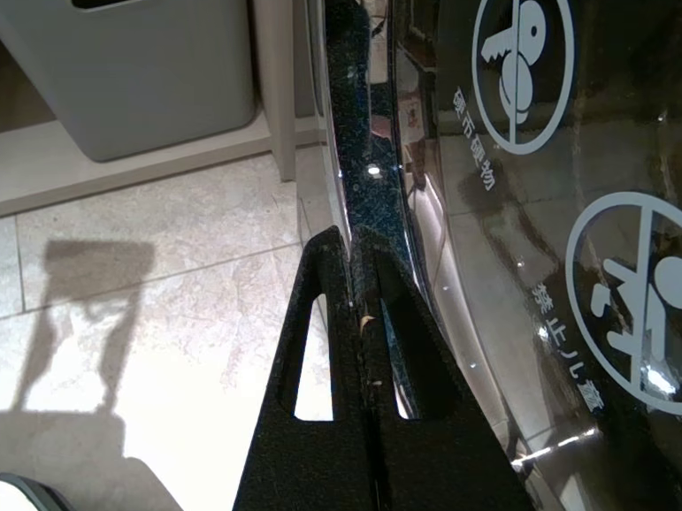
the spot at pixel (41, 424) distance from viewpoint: 0.645 metres
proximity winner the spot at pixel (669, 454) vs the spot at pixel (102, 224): The spot at pixel (669, 454)
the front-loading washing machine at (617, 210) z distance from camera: 0.141 metres
